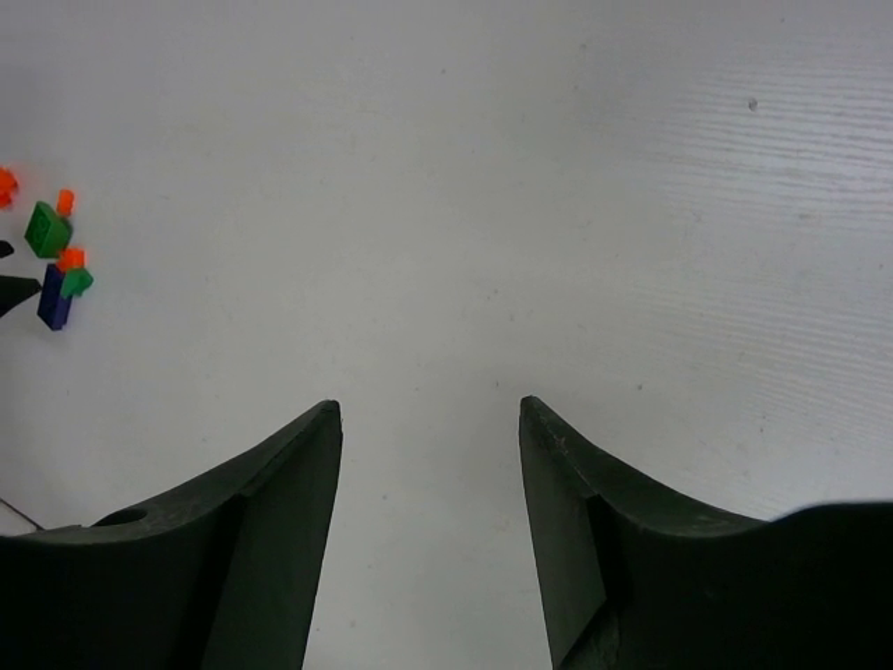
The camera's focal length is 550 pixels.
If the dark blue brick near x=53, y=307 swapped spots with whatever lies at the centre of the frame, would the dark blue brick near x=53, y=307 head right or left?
right

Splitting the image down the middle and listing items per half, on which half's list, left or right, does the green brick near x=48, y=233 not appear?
right

